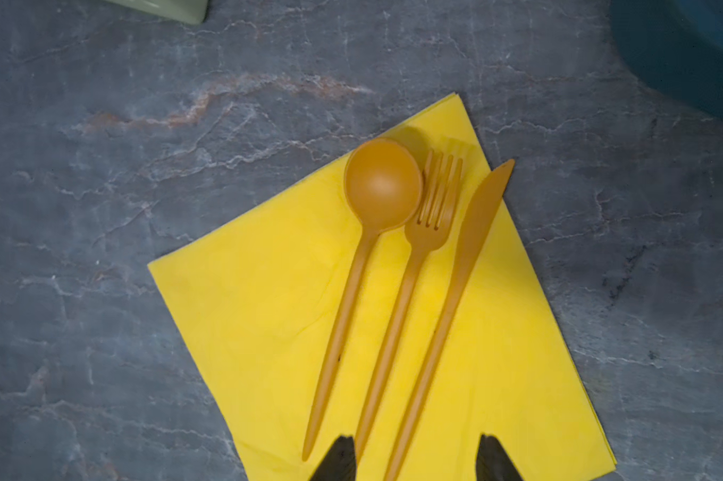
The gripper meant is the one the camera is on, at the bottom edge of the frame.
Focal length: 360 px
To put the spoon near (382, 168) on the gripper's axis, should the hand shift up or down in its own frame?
up
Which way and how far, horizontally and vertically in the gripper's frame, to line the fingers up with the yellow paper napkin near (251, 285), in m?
0.092 to the left, 0.021 down
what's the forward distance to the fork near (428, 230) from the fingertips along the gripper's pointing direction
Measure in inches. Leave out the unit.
4.4
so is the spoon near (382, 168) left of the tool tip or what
Yes.
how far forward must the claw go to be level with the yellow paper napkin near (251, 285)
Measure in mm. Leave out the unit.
117
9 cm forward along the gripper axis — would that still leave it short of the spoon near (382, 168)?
Yes.
